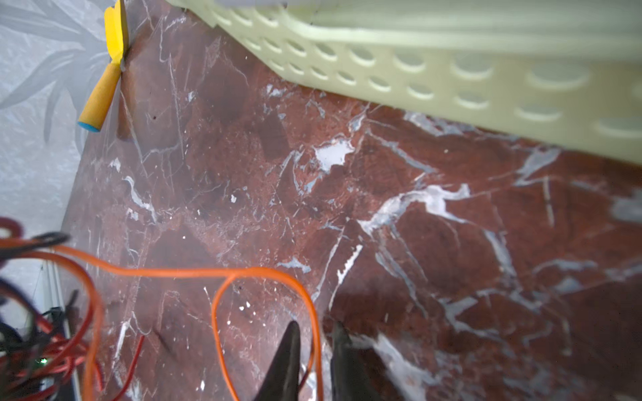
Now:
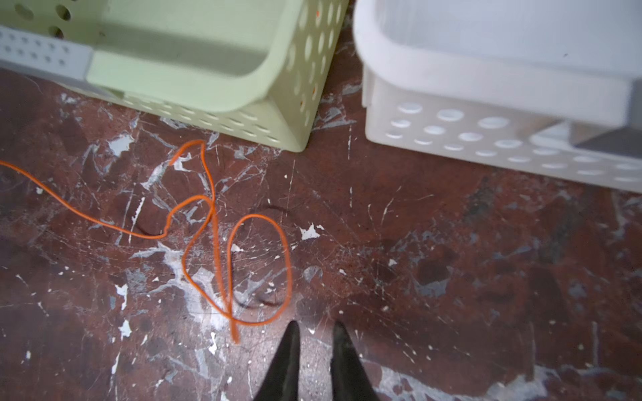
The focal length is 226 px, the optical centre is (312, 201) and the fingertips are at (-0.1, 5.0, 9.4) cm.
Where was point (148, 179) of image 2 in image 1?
[372, 218]
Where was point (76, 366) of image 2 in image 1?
out of view
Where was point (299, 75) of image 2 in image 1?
out of view
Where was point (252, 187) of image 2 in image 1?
out of view
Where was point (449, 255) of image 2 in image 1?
out of view
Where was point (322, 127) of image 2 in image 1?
out of view
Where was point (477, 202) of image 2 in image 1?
out of view
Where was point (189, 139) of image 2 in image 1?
[469, 158]
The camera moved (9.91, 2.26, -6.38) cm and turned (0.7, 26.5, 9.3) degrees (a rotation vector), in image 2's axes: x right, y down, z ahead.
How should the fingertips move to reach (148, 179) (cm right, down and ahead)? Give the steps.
Same point in image 1: (372, 218)
Lens distortion: small
With the camera's turn undone = (372, 218) rotated by (-0.7, -26.5, -9.3) degrees = (268, 219)
Disparity in x = 268 − 148 = 120 px
Pixels from centre = 268 − 312 = -44 px
Depth = (focal length × move right − pixels from centre × move ahead) / disparity = (226 × 9.91 − (-44) × (-6.38)) / 120 = (2239.66 − 280.72) / 120 = 1958.94 / 120 = 16.3 cm
Right of the camera = (x − centre x) × depth / focal length = (148 − 312) × 16.3 / 226 = -11.8 cm
Down from the camera = (y − centre y) × depth / focal length = (179 − 201) × 16.3 / 226 = -1.6 cm
Offset = (right, down, depth) − fingertips = (-11.8, -1.6, 16.3) − (-0.1, 5.0, 9.4) = (-11.7, -6.6, 6.9) cm
Is that point where the fingertips would close? no
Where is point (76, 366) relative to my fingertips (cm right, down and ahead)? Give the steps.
Same point in image 1: out of view, so can't triangulate
Estimated depth ≈ 15.9 cm
Right of the camera ≈ -16.7 cm
Down from the camera ≈ 10.9 cm
Offset = (right, down, depth) − fingertips = (-16.7, 10.9, 15.9) − (-0.1, 5.0, 9.4) = (-16.6, 5.9, 6.5) cm
Is that point where the fingertips would close? no
